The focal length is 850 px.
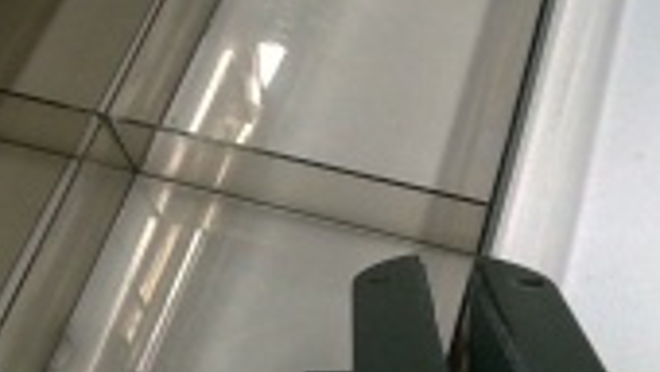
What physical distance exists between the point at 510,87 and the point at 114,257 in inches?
3.16

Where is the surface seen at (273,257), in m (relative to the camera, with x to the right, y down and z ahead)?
(-0.010, 0.013, 0.149)

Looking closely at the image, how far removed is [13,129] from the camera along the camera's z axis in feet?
0.551

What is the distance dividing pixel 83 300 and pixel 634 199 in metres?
0.099

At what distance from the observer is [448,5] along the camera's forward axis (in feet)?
0.570

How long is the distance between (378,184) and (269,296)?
29 millimetres

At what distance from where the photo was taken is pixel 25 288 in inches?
5.94

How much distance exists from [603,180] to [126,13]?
0.102m

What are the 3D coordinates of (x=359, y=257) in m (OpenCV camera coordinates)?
(0.005, 0.013, 0.147)

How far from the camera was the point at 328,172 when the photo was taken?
6.17 inches

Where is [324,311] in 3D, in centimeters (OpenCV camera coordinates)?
(-0.1, 2.2, 14.2)

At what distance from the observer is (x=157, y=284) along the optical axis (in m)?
0.149

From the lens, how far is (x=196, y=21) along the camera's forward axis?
179mm

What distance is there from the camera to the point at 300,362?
0.453 ft

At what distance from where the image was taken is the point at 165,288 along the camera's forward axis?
148mm

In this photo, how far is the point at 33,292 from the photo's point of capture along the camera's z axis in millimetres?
150

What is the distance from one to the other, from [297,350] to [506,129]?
0.186ft
